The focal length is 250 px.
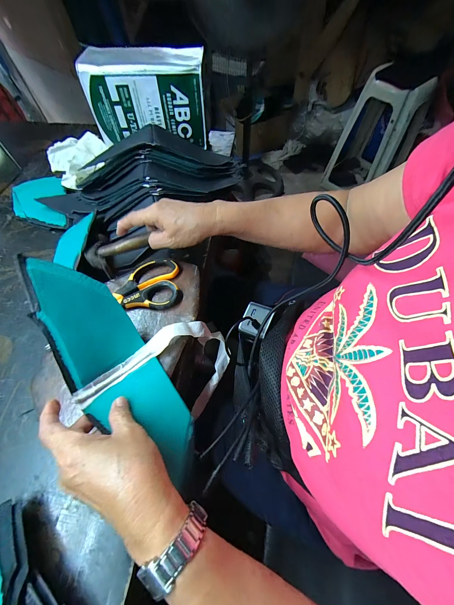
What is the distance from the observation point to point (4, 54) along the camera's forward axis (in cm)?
143.0

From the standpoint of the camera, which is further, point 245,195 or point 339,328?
point 245,195

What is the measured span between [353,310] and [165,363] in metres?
0.229

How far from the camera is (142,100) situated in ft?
1.613

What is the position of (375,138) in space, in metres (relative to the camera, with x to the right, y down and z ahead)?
(0.847, -0.938, 1.444)

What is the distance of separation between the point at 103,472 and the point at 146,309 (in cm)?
20.9

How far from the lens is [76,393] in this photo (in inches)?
10.71

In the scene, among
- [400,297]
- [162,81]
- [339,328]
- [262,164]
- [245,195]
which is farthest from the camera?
[262,164]

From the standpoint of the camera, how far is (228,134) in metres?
0.611

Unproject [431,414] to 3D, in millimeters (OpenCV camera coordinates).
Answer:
(118, 64, 146)

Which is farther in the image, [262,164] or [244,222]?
[262,164]

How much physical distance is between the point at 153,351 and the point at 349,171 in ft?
5.621

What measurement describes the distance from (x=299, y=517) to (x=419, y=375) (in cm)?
28.2

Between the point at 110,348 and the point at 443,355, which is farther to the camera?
the point at 110,348

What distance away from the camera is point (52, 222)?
1.551 feet

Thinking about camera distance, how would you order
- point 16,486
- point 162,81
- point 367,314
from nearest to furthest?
point 367,314, point 16,486, point 162,81

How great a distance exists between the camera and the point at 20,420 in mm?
314

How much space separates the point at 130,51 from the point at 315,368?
64.2cm

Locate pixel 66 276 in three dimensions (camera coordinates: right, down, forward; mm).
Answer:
(-180, -30, 282)

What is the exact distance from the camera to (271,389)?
31.8 centimetres

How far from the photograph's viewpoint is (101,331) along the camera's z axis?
30.0cm

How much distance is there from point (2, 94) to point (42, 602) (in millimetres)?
2346

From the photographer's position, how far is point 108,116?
1.700ft
